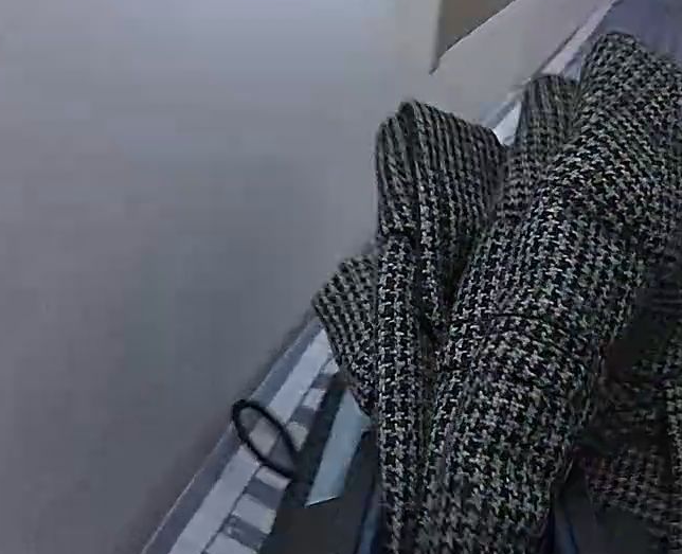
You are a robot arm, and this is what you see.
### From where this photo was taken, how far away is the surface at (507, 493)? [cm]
9.7 centimetres.

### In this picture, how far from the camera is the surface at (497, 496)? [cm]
9.7 centimetres.

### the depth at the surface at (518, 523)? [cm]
9.5 centimetres.

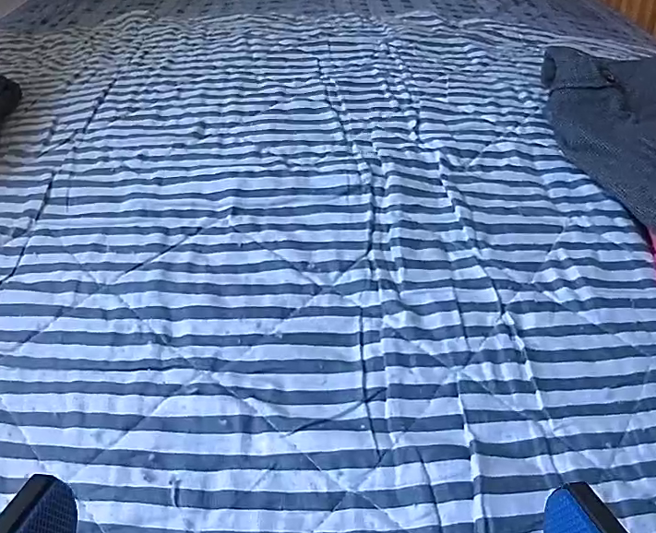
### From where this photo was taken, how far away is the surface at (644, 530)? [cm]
24.5 centimetres.

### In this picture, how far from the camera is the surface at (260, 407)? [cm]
29.8 centimetres.

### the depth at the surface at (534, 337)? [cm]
34.7 centimetres.

